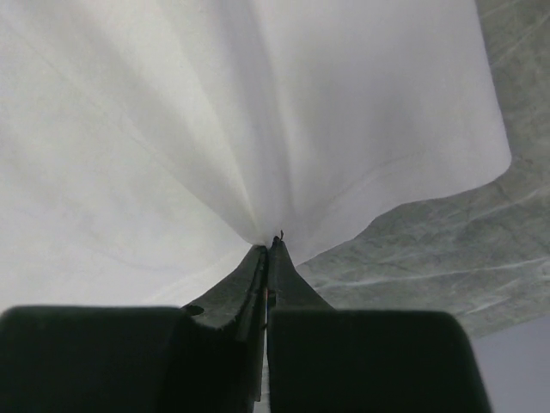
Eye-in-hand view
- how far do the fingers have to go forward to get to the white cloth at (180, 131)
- 0.6 inches
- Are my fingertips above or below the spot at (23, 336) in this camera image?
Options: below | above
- above
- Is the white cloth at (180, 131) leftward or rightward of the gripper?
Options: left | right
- left
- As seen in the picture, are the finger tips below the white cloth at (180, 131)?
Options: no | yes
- yes
